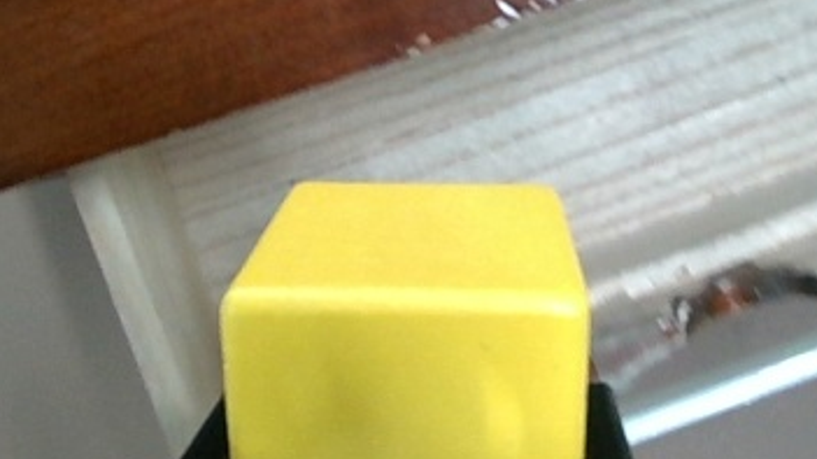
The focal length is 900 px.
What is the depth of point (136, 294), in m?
0.240
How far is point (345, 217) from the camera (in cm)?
15.2
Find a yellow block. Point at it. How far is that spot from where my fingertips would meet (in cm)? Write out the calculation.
Where the fingertips would meet: at (426, 432), depth ≈ 16.4 cm
Yellow block: at (408, 392), depth ≈ 12.4 cm
Forward = object depth - fingertip depth = 12.4 - 16.4 = -4.0 cm
Right of the fingertips ≈ 0.0 cm
Down from the fingertips ≈ -2.0 cm
Total distance = sqrt(forward^2 + right^2 + down^2) = sqrt((-4.0)^2 + 0.0^2 + (-2.0)^2) = 4.5 cm
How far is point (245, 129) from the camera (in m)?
0.290
